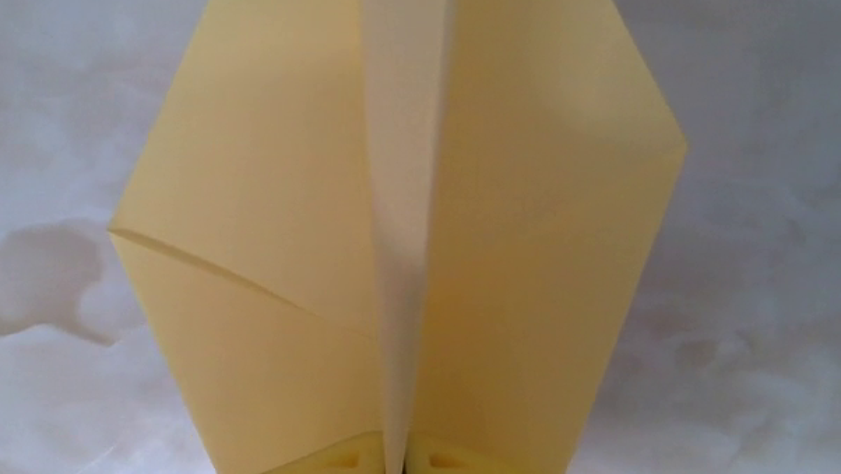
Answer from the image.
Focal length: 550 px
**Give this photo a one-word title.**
Folded

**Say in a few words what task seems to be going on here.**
Handling a folded paper plane

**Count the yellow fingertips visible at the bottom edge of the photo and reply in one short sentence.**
There are two yellow fingertips.

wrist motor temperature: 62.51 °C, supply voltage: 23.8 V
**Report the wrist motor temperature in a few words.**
62.51 °C

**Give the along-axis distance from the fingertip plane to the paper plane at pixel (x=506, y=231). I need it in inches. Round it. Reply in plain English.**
Looking down the gripper's axis, the fingertips are behind the paper plane at pixel (x=506, y=231) by 1 in.

